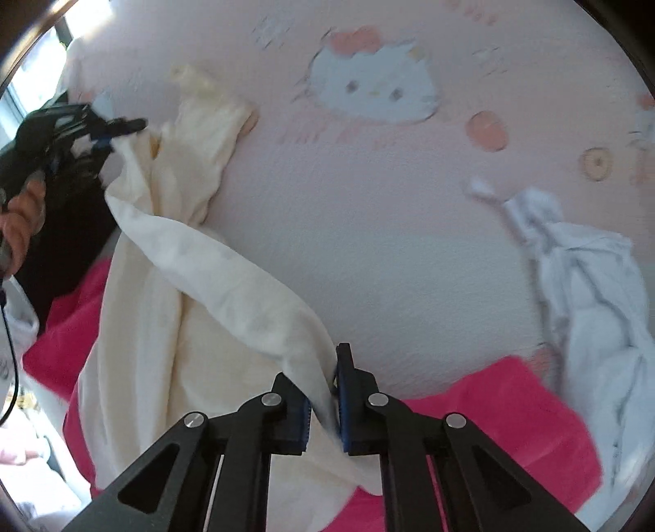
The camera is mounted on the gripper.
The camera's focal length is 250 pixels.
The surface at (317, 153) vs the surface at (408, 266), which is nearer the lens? surface at (408, 266)
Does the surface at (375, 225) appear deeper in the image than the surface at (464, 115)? no
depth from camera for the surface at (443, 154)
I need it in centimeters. 21
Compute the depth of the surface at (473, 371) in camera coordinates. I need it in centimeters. 13
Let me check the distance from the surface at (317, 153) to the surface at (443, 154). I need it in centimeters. 13
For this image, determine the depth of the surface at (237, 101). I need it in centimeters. 24
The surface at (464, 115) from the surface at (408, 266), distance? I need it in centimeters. 24
